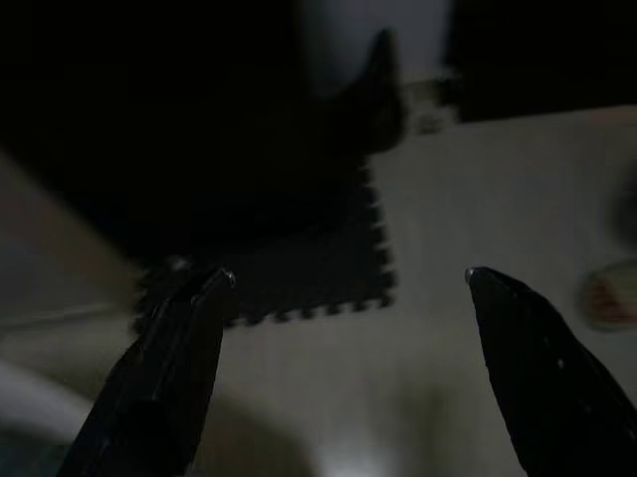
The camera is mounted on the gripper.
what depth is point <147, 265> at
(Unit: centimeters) Its depth is about 94.1 centimeters.
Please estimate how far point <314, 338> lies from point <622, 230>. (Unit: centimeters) That's roughly 69.7 centimeters.
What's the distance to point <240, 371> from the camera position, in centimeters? Around 83.1 centimeters.
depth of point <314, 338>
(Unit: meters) Around 0.841 meters.
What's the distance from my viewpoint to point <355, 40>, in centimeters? 93.3 centimeters from the camera.
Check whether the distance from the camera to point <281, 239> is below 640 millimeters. No.
